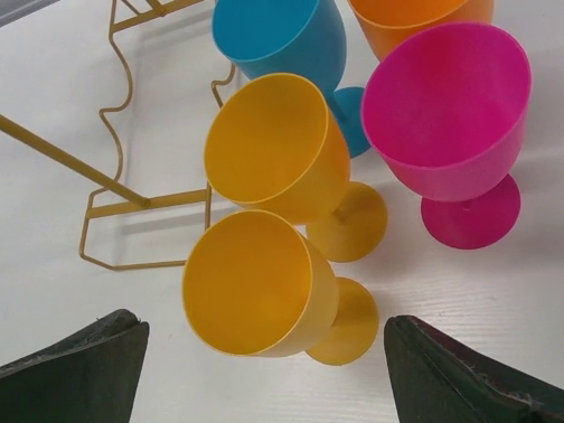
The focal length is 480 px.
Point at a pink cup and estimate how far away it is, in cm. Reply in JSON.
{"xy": [448, 88], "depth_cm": 29.0}
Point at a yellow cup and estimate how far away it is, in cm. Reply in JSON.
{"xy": [270, 307], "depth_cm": 33.8}
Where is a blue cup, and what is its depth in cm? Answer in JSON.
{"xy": [256, 30], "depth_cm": 35.0}
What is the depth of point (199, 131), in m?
0.529
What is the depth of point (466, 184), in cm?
26.0
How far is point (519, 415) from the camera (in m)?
0.071
